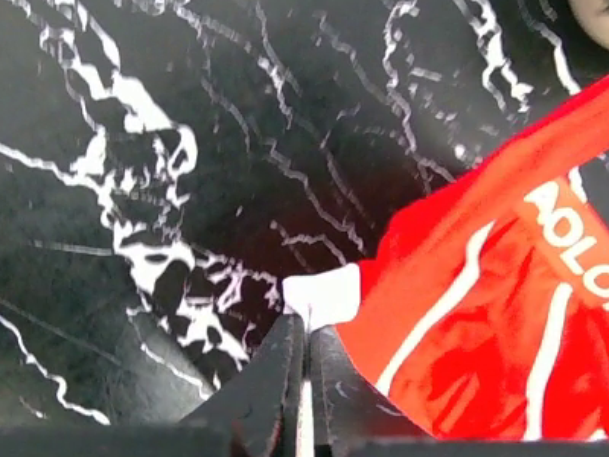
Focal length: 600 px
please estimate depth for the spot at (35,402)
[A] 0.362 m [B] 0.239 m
[B] 0.239 m
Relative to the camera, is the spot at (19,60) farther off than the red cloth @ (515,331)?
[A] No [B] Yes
[A] No
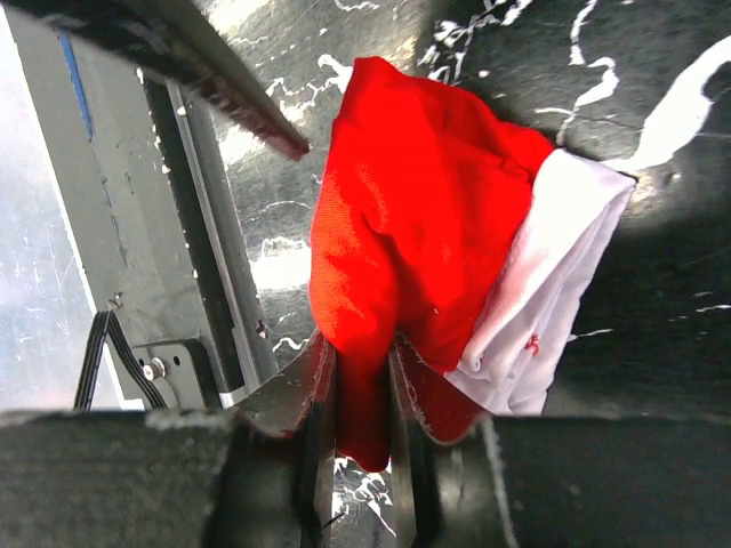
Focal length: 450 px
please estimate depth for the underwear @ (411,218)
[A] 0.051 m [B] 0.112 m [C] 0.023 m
[B] 0.112 m
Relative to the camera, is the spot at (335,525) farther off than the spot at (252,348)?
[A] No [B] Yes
[A] No
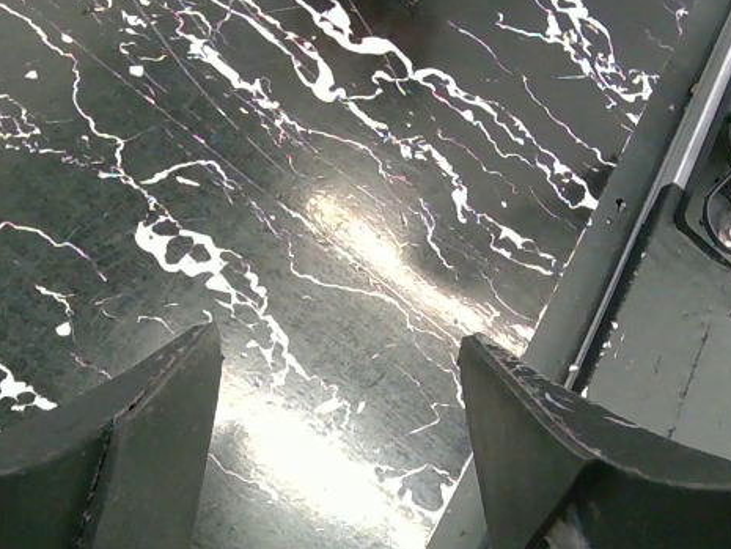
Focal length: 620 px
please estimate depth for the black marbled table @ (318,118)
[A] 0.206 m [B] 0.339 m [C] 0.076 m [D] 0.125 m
[B] 0.339 m
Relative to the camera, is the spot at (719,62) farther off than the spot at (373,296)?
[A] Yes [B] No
[A] Yes
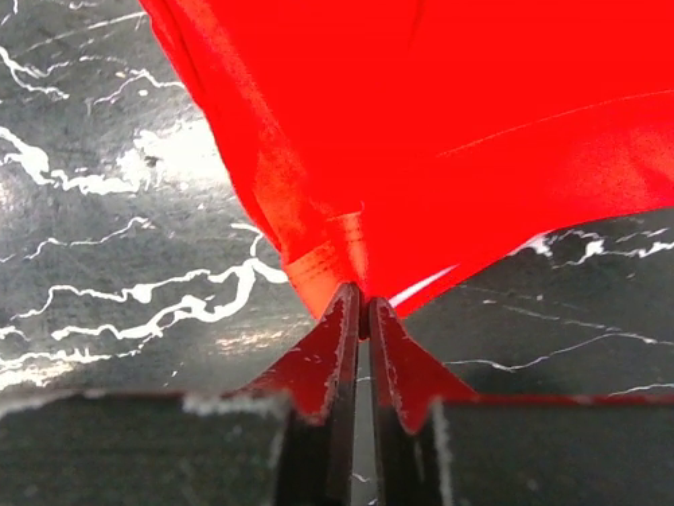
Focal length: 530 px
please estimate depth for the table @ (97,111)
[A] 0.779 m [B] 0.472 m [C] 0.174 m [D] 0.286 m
[C] 0.174 m
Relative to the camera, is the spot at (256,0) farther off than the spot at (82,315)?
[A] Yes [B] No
[B] No
